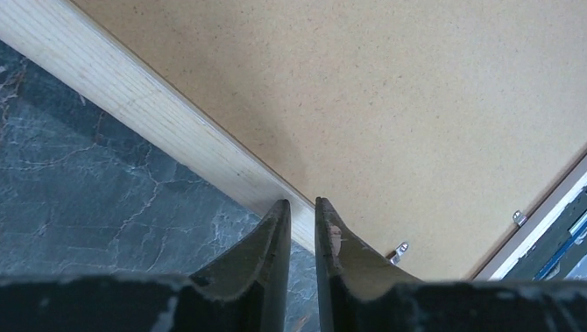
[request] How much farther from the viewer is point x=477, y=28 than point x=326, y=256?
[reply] 7.9 centimetres
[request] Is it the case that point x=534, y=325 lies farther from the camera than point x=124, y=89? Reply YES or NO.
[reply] NO
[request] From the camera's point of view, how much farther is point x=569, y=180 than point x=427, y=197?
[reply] 6.4 centimetres
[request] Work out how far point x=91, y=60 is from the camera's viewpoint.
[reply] 10.6 centimetres
